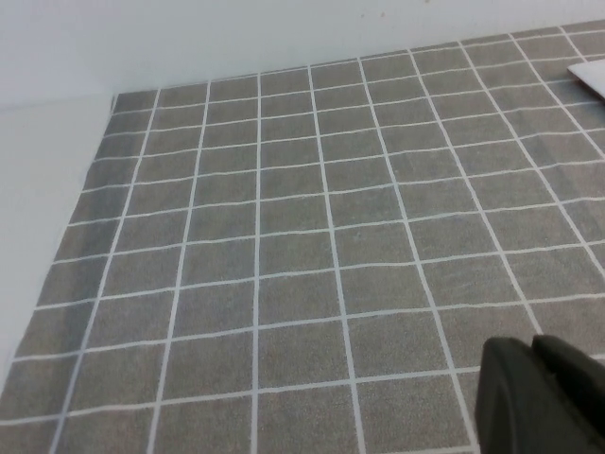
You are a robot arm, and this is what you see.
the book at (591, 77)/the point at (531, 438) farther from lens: book at (591, 77)
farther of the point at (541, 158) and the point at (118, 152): point at (118, 152)
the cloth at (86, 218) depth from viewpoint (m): 0.428
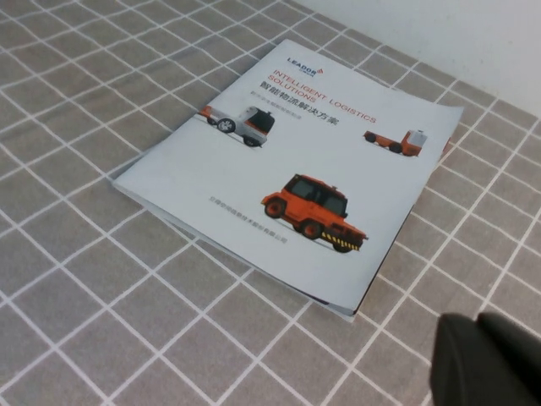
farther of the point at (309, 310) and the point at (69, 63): point at (69, 63)
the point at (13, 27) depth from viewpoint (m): 0.528
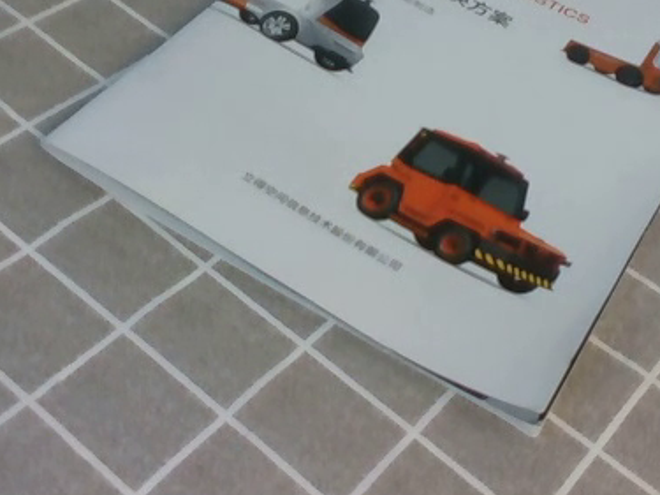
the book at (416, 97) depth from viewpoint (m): 0.461
